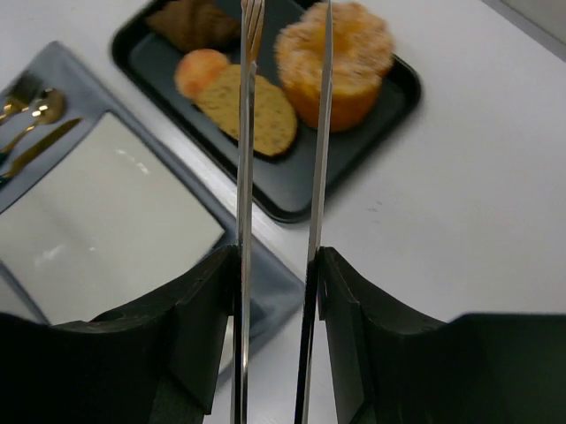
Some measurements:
With the large ridged orange pastry seen at 364,59 and the dark brown pastry seen at 193,24 compared, the object at the greater distance from the fingertips is the dark brown pastry.
For the black tray seen at 144,56 to line up with the gripper, a person would need to move it in this view to the right.
